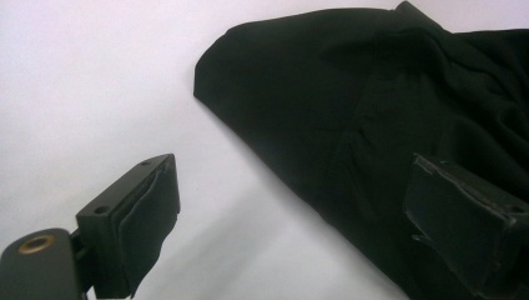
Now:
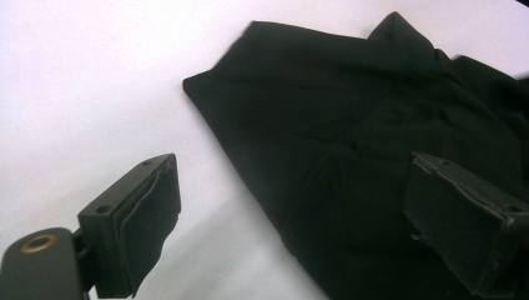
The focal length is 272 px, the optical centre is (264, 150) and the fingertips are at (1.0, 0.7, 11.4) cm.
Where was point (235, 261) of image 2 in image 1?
[267, 238]
